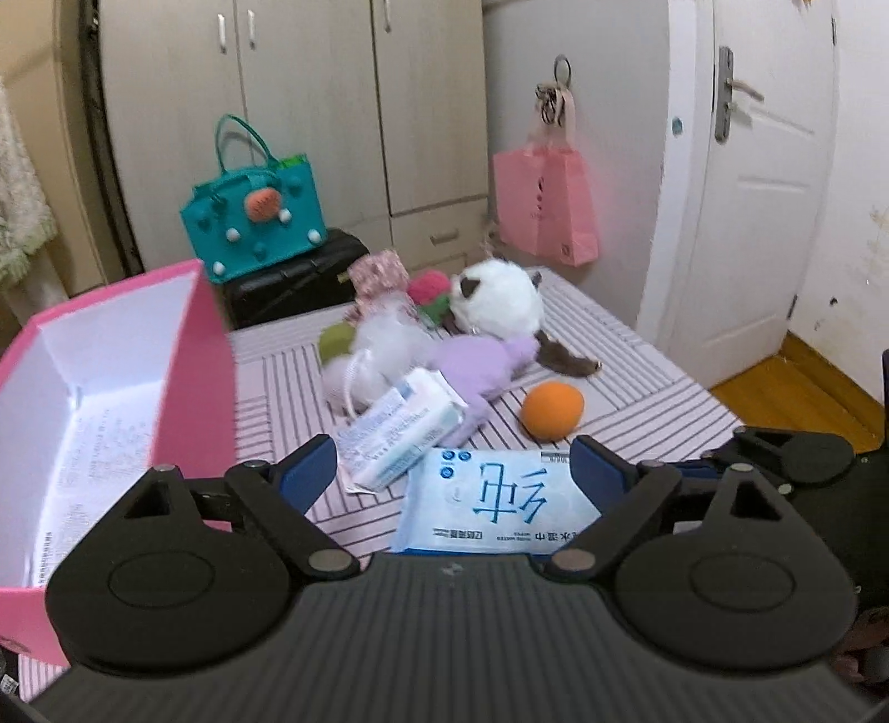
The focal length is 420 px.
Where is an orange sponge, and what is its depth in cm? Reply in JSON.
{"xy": [554, 405], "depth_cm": 26.0}
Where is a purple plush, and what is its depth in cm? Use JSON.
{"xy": [479, 367], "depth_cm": 28.4}
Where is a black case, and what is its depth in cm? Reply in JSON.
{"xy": [310, 282], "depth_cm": 86.4}
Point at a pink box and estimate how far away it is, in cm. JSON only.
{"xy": [115, 382], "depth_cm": 30.2}
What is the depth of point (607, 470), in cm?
11.0
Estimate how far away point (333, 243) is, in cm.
91.0
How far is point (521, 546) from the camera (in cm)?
19.4
